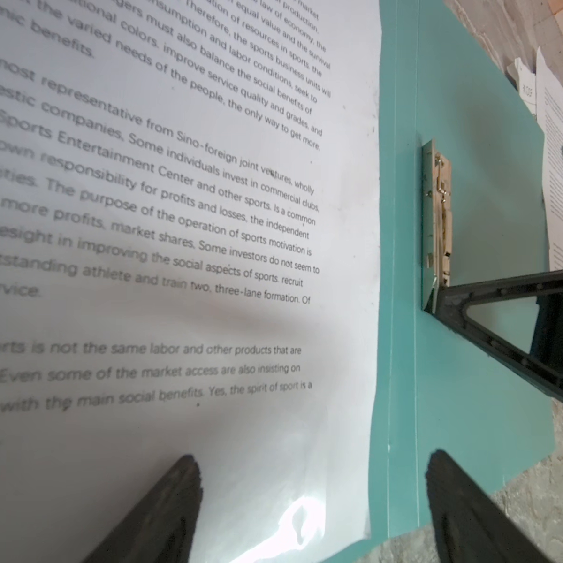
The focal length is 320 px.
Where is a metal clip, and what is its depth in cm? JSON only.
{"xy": [435, 174], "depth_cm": 18.5}
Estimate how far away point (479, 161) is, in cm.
24.1
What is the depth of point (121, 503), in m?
0.085
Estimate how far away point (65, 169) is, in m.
0.082
